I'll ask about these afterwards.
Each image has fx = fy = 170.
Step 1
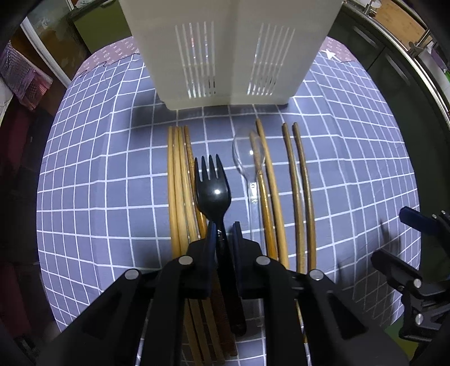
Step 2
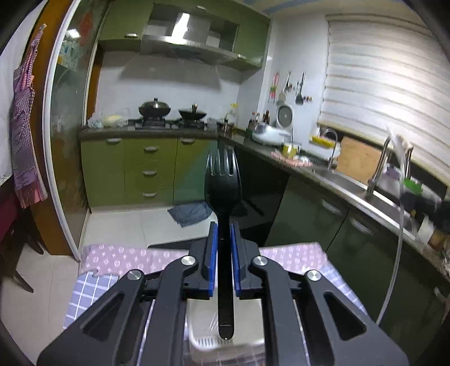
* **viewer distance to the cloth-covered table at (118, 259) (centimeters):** 29.3
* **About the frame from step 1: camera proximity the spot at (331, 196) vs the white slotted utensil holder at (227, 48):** white slotted utensil holder at (227, 48)
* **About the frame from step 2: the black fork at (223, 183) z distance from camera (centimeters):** 12.8
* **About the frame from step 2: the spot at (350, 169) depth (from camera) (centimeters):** 100.0
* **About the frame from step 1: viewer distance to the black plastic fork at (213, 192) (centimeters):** 13.4
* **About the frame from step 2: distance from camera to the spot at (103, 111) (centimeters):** 140.2
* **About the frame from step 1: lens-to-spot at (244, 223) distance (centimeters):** 13.9
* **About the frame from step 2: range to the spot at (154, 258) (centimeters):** 32.3
